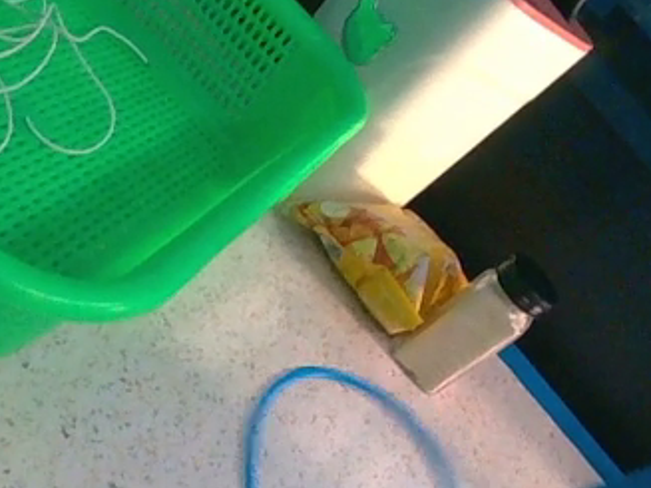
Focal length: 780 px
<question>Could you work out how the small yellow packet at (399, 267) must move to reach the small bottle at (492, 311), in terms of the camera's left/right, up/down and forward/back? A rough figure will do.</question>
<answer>right: 5 cm / down: 3 cm / back: 2 cm</answer>
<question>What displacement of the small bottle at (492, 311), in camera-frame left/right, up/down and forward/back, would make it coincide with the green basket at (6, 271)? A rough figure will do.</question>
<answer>left: 23 cm / up: 1 cm / back: 24 cm</answer>
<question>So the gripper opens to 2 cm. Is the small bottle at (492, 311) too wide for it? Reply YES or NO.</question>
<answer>YES</answer>
